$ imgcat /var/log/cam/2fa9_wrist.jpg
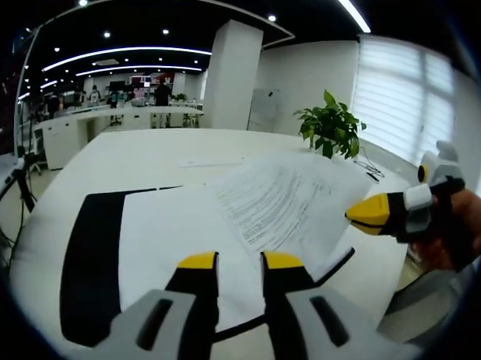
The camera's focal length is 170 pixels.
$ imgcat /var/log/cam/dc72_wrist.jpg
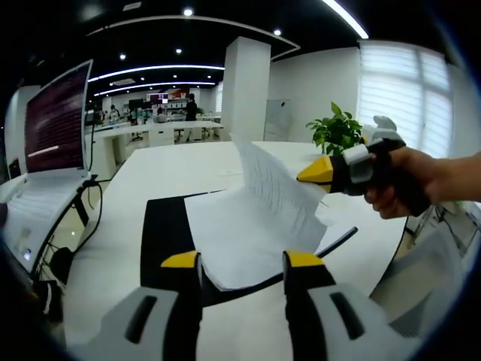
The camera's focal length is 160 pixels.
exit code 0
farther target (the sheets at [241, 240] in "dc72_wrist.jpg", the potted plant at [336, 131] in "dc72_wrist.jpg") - the potted plant
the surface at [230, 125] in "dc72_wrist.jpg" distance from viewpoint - 2822 mm
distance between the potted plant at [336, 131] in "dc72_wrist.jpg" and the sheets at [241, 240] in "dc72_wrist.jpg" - 854 mm
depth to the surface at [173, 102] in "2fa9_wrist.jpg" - 4468 mm
